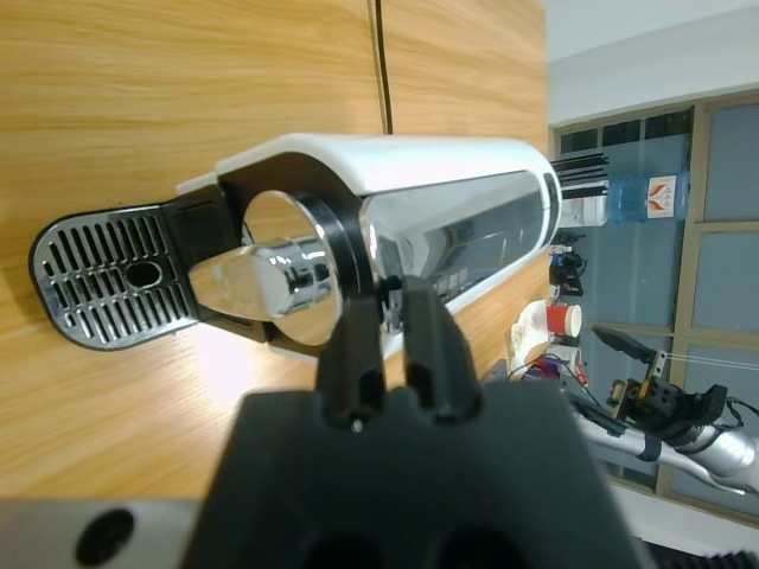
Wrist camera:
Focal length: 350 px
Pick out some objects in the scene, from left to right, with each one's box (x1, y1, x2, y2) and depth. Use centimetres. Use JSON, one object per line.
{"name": "red paper cup", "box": [547, 305, 582, 337], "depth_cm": 82.5}
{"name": "blue water bottle", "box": [607, 171, 690, 224], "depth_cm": 151.6}

